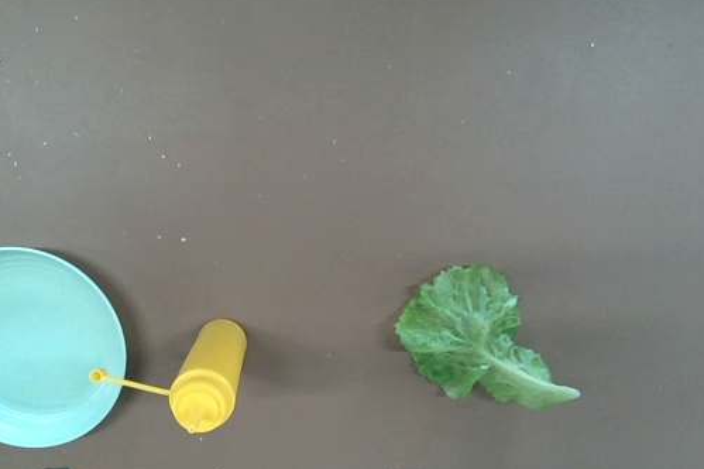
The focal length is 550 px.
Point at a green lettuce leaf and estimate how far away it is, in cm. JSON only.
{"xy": [459, 325], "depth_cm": 50.1}
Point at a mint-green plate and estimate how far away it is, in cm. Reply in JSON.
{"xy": [17, 327], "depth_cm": 52.9}
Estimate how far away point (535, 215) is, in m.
0.494
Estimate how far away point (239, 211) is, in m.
0.502
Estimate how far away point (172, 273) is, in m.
0.517
